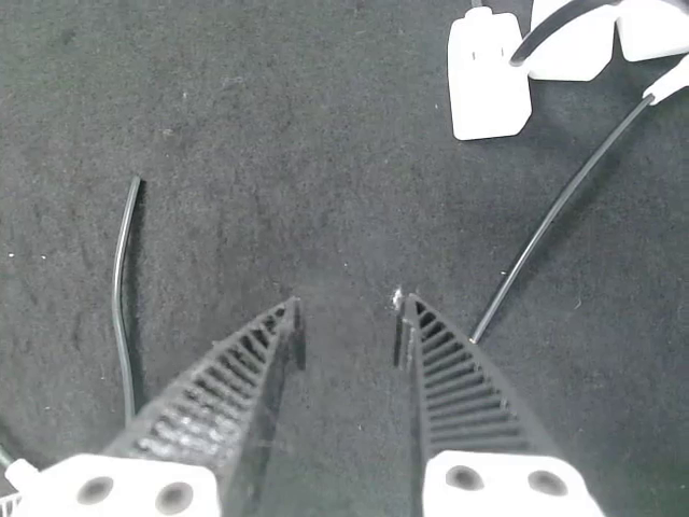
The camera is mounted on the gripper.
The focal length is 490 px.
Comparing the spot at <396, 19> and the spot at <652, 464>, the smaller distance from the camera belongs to the spot at <652, 464>.
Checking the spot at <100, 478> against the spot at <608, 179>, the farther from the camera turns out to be the spot at <608, 179>.
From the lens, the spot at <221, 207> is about 24 cm away.
